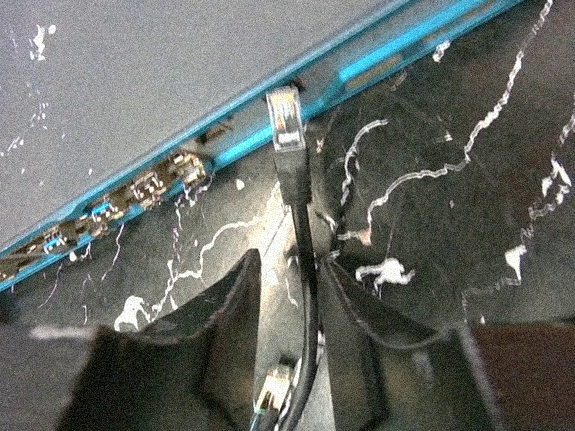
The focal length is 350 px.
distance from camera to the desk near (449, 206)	14.2cm.
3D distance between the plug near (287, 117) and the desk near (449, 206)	7.5cm.
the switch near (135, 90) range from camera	14.4cm.
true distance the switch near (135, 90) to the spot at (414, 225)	12.9cm.
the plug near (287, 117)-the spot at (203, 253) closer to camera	The plug near (287, 117).
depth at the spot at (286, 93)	12.1cm.
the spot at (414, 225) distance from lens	14.7cm.
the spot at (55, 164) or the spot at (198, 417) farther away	The spot at (55, 164).
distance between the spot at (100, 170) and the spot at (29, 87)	6.3cm.
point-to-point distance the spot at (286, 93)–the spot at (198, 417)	10.0cm.
